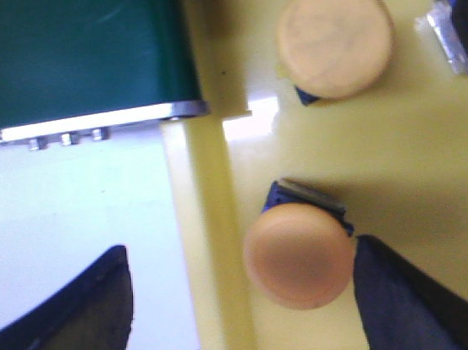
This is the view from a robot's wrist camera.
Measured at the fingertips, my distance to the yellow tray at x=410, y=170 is 5.0 in.
